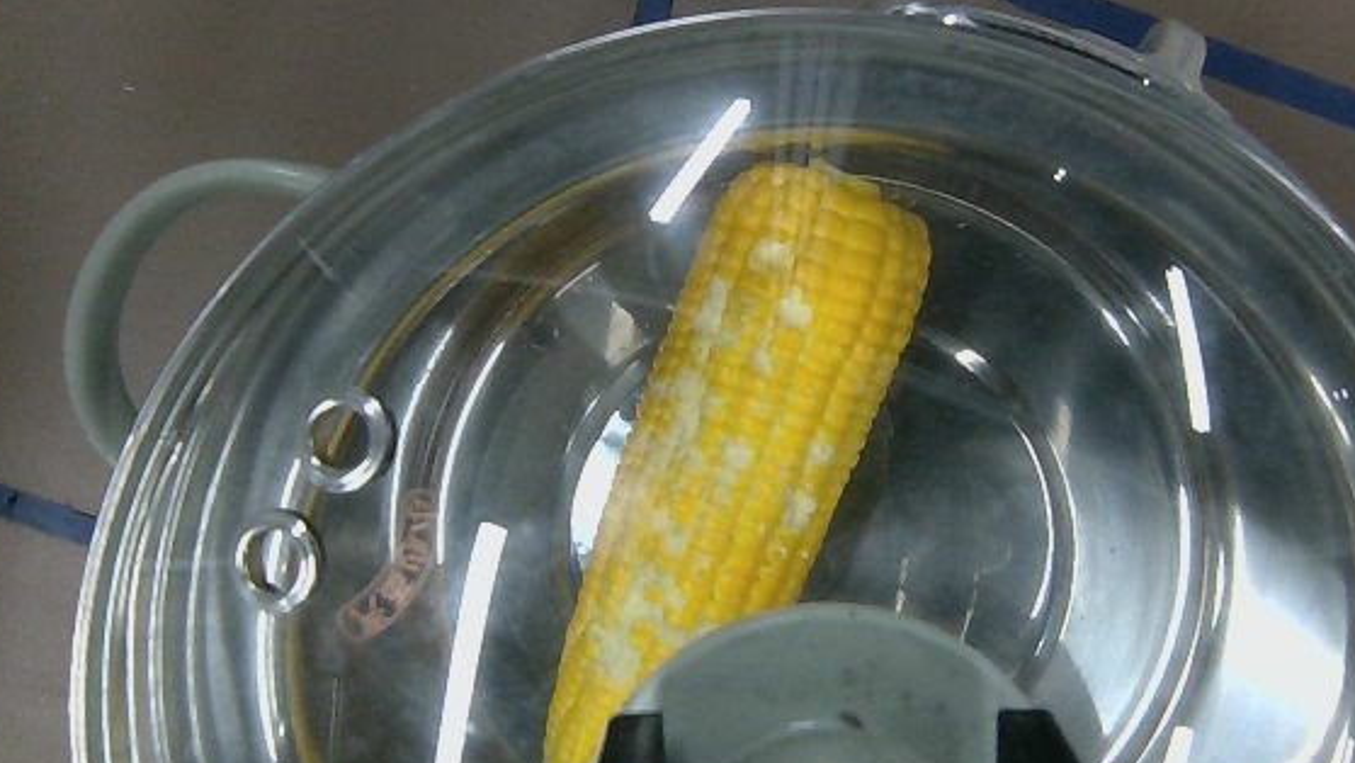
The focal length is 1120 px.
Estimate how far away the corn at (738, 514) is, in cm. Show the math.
True span ≈ 4.7 cm
Edges: (618, 466), (819, 547)
Apparent span = sqrt((819 - 618)^2 + (547 - 466)^2) = 217 px
Depth = focal length * true span / apparent span = 1120 * 4.7 / 217 = 24.3 cm
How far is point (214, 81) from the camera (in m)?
0.319
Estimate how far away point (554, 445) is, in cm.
27.8
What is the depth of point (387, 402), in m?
0.221
